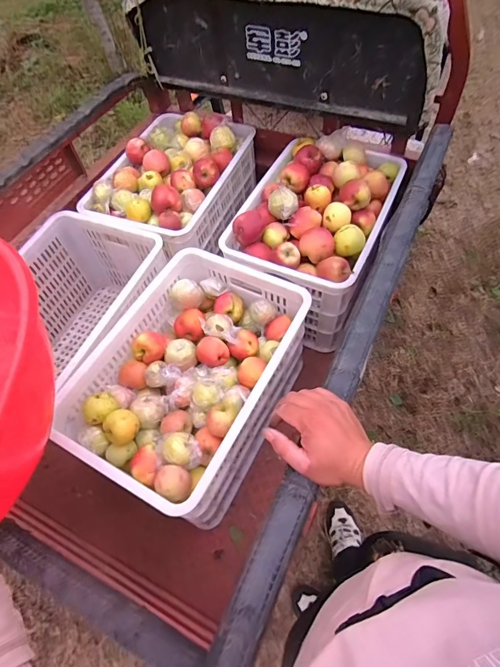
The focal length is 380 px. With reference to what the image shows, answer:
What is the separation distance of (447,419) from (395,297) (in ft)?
1.896

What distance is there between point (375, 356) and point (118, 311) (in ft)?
3.679

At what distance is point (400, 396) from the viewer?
151.1 cm

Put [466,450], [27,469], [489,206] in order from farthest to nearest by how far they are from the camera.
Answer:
[489,206], [466,450], [27,469]

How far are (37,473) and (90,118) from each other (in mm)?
945

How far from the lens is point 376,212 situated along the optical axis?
0.992 meters

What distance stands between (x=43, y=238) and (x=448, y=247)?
1785 mm

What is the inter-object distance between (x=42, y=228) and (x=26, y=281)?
62.0 cm

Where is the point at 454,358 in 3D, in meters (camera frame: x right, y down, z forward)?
(0.843, 0.102, 1.568)

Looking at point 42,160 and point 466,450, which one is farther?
point 466,450

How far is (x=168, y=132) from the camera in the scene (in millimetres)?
1160

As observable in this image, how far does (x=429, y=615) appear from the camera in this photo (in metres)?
0.285

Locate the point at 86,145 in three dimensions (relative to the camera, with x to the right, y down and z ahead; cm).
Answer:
(-102.4, -117.7, 238.4)

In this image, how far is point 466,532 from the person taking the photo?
384 mm

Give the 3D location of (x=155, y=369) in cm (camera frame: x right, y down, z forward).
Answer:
(-20.5, 7.8, 82.4)

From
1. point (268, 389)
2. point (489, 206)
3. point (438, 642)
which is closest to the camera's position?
point (438, 642)

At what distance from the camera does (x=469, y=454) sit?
1377 mm

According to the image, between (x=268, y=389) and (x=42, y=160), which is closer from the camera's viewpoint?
(x=268, y=389)

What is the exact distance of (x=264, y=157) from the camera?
1282mm

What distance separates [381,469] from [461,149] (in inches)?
102.28

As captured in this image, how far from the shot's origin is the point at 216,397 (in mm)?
797

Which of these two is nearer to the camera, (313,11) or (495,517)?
(495,517)

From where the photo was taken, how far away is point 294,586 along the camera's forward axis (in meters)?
1.224
